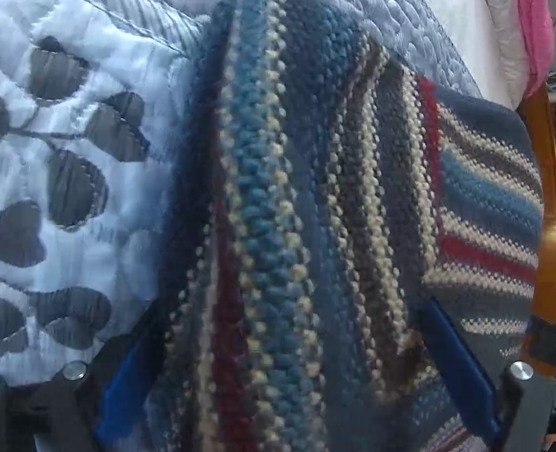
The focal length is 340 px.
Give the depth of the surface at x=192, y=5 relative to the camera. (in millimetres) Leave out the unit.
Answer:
110
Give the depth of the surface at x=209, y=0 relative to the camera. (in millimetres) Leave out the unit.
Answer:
115
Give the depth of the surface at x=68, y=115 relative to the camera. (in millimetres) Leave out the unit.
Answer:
79
